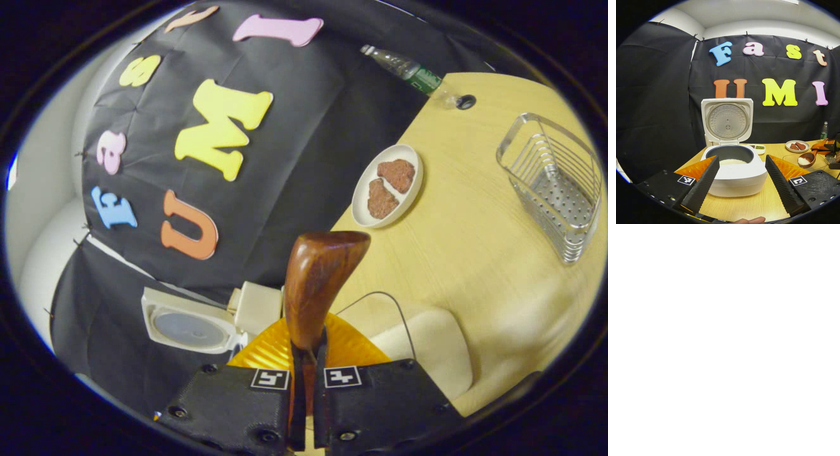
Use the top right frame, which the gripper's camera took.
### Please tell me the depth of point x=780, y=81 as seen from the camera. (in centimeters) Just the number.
81.5

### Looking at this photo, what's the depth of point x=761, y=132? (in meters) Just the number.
0.867

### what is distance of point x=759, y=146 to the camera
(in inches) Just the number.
26.7

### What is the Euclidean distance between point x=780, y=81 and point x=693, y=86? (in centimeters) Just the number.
86.8

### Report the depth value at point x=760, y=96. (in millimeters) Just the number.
868

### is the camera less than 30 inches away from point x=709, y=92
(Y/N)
N

